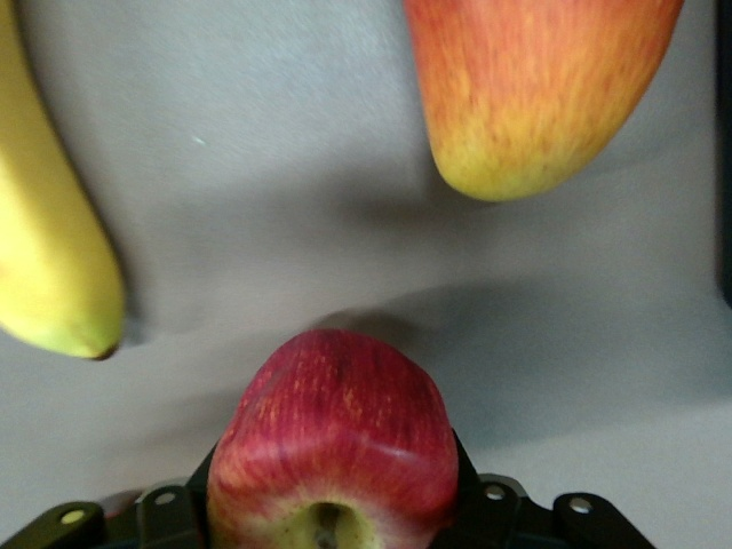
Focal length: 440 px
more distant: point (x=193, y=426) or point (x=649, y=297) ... point (x=193, y=426)
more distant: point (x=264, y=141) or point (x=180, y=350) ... point (x=180, y=350)
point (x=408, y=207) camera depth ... 149 millimetres
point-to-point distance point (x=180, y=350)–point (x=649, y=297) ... 175 millimetres
